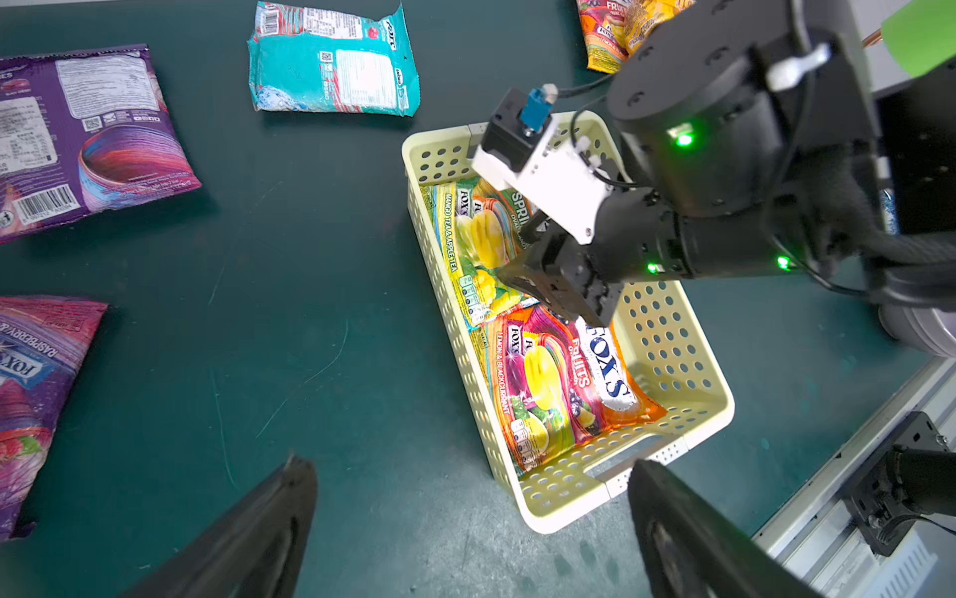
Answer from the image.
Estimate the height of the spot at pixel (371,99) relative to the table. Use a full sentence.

The spot at pixel (371,99) is 18 millimetres above the table.

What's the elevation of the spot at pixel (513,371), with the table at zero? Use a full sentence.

The spot at pixel (513,371) is 23 millimetres above the table.

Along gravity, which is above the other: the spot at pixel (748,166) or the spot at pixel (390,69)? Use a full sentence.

The one that's higher is the spot at pixel (748,166).

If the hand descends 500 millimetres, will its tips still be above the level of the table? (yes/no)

No

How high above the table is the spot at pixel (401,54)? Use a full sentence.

The spot at pixel (401,54) is 17 millimetres above the table.

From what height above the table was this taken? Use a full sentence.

The lens's height over the table is 317 millimetres.

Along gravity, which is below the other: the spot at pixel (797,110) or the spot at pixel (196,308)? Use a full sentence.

Of the spot at pixel (797,110) and the spot at pixel (196,308), the spot at pixel (196,308) is lower.

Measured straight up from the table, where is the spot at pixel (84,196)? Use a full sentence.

Relative to the table, the height of the spot at pixel (84,196) is 24 millimetres.

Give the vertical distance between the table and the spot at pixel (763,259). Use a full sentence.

The spot at pixel (763,259) is 210 millimetres above the table.

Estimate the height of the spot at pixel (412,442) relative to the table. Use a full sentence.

The spot at pixel (412,442) is 0 millimetres above the table.

